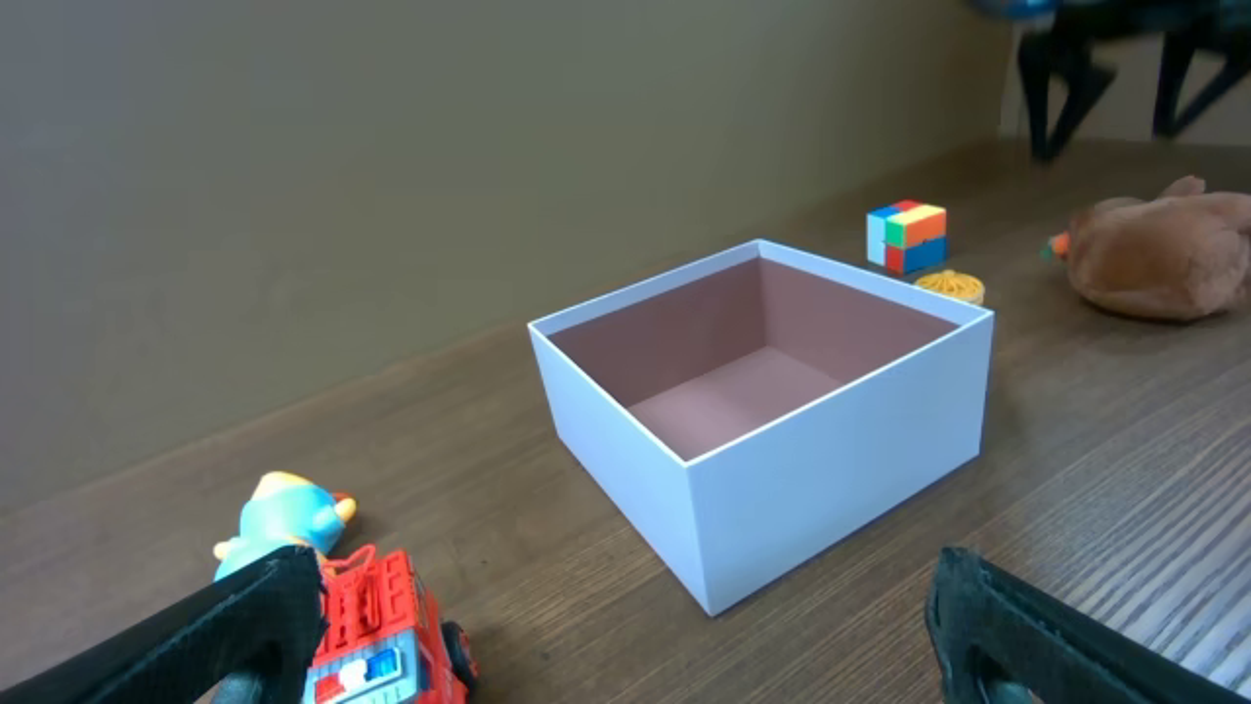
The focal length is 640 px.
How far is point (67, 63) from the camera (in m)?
0.427
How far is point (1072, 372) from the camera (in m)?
0.412
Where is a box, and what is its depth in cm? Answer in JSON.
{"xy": [767, 380], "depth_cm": 46.5}
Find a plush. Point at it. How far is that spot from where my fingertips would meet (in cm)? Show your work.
Where the fingertips would meet: pixel (620, 578), depth ≈ 9.5 cm
Plush: pixel (1158, 257), depth ≈ 41.8 cm
Ahead = object depth - fingertip depth = 41.8 - 9.5 = 32.3 cm
Right of the fingertips ≈ 35.4 cm
Down from the fingertips ≈ -9.8 cm
Total distance = √(ahead² + right² + down²) = √(32.3² + 35.4² + (-9.8)²) = 48.9 cm
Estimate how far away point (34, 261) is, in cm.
45.4
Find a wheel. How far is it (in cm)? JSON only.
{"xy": [454, 634], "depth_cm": 27.8}
